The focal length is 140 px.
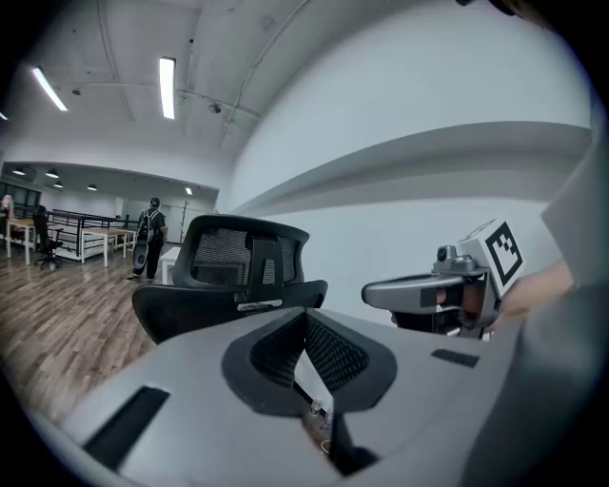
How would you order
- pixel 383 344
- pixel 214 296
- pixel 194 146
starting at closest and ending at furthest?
1. pixel 383 344
2. pixel 214 296
3. pixel 194 146

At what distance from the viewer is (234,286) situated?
232 millimetres

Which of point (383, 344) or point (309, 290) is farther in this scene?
point (309, 290)

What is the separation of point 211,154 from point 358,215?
401.7cm

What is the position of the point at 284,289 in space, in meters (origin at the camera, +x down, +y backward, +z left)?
(0.098, -0.288, 0.042)

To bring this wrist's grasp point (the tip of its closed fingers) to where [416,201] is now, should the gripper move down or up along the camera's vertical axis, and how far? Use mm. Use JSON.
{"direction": "up", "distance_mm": 271}

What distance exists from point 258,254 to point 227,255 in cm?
6.9

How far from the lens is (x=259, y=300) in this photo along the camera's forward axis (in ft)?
0.70

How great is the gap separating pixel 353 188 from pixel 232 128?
3.20m

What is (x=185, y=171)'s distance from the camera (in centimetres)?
259.9

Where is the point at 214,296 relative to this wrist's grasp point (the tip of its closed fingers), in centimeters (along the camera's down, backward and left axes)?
(3.2, -8.6, 15.1)

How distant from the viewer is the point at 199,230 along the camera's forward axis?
21.4 centimetres

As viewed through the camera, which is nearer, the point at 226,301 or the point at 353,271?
the point at 226,301

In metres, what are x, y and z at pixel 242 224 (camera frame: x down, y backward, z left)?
(-0.029, -0.228, 0.106)

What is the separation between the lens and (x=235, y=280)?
246mm

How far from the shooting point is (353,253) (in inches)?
36.51

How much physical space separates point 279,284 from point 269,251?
0.06m

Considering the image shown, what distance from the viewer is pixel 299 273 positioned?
1.125ft

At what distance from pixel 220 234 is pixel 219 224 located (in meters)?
0.02

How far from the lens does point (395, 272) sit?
0.71 m

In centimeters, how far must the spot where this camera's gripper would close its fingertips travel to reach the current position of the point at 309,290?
24.0

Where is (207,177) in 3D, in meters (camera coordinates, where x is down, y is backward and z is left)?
(-1.638, -3.024, 2.445)

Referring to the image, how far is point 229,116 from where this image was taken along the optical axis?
2.07m

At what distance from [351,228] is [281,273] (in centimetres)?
81.5

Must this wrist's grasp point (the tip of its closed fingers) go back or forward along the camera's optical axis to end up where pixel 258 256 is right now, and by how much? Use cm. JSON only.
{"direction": "forward", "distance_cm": 10.8}

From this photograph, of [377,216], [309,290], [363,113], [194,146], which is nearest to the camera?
[309,290]
